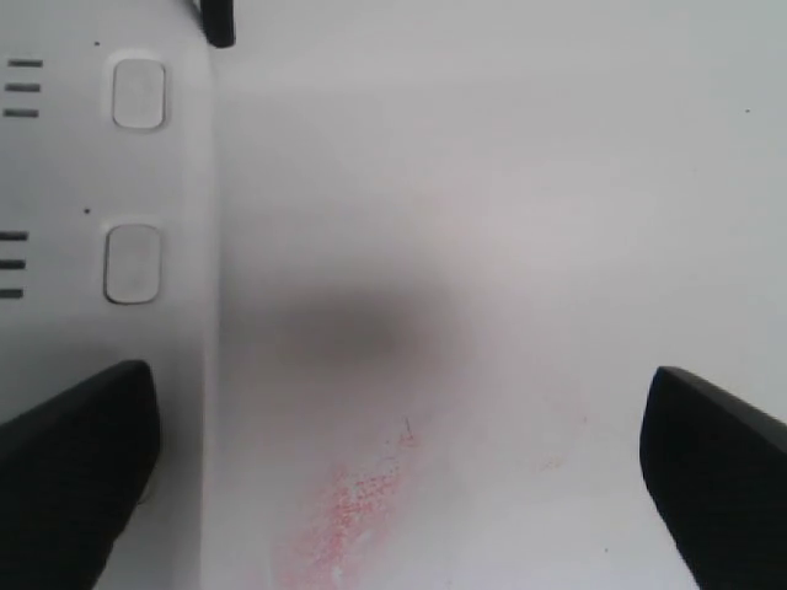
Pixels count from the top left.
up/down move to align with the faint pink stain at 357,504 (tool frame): down 4.1 cm
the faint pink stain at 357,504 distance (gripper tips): 5.2 cm
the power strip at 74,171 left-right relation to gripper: left
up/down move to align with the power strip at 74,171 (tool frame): up 4.6 cm
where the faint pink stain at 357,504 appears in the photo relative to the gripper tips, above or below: below
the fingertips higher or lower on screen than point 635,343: lower
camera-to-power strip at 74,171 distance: 13.9 cm
